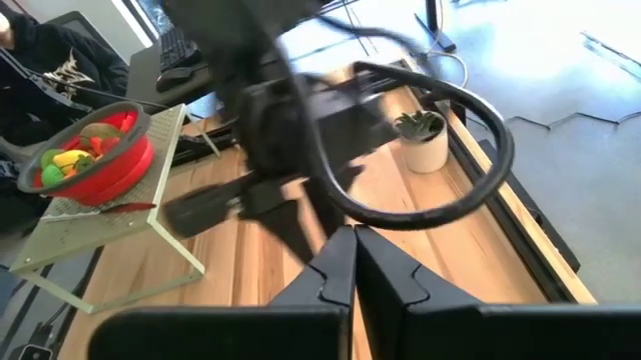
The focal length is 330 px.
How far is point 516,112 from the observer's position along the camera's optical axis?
1.765m

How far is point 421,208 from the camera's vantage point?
0.505 m

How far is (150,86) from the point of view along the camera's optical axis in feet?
3.385

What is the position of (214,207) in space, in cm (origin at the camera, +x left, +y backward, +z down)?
(6.5, -18.7, 1.5)

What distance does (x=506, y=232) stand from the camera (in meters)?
0.435

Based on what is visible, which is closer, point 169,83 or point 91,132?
point 91,132

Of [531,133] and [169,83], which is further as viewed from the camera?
[531,133]

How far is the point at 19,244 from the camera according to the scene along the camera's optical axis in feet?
7.804

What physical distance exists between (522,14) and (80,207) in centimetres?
296.1

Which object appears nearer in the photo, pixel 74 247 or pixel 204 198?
pixel 204 198

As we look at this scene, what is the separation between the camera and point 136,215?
46.3 cm

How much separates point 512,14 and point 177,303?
2.946 metres

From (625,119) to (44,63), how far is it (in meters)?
2.606

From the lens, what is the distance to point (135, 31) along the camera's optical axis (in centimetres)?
327.9

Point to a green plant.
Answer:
[424, 139]

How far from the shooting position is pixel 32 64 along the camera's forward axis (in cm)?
131.8

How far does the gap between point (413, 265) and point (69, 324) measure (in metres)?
0.721

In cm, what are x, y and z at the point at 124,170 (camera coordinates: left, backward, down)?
(29.8, -47.4, -1.5)
